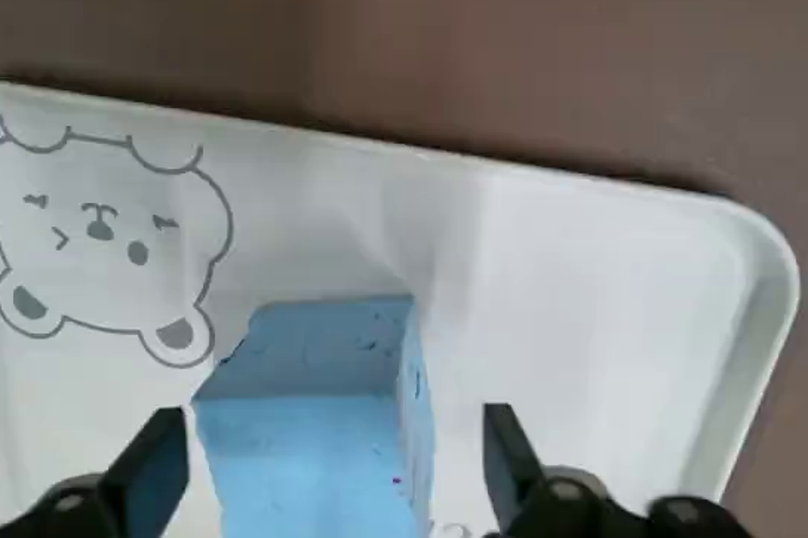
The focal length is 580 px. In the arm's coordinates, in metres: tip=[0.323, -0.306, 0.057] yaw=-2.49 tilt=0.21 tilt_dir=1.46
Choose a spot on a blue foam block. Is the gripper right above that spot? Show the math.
Blue foam block: pixel (318, 417)
Spot straight below the gripper: (339, 418)
Offset right in the image ~ -0.003 m
Offset up in the image ~ 0.007 m
Image right, in the arm's axes = (cos(yaw), sin(yaw)) = (cos(-2.49), sin(-2.49)) = (-0.795, -0.606)
Image up, in the arm's axes = (-sin(yaw), cos(yaw)) = (0.606, -0.795)
Move = offset right * image right + offset up * image up = -0.003 * (-0.795, -0.606) + 0.007 * (0.606, -0.795) = (0.007, -0.004) m
Goal = tip + move = (0.323, -0.306) + (0.007, -0.004) = (0.330, -0.310) m
Distance to move = sqrt(0.007**2 + (-0.004)**2) = 0.008 m
Lined up (within 0.02 m)? 0.008 < 0.02, so yes
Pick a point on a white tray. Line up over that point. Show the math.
White tray: pixel (593, 291)
Spot straight below the gripper: (339, 418)
Offset right in the image ~ 0.076 m
Offset up in the image ~ 0.019 m
Image right, in the arm's axes = (cos(yaw), sin(yaw)) = (cos(-2.49), sin(-2.49)) = (-0.795, -0.606)
Image up, in the arm's axes = (-sin(yaw), cos(yaw)) = (0.606, -0.795)
Move = offset right * image right + offset up * image up = 0.076 * (-0.795, -0.606) + 0.019 * (0.606, -0.795) = (-0.049, -0.061) m
Goal = tip + move = (0.323, -0.306) + (-0.049, -0.061) = (0.274, -0.367) m
Distance to move = sqrt((-0.049)**2 + (-0.061)**2) = 0.078 m
Lined up before the move (within 0.02 m)? 0.078 >= 0.02, so no
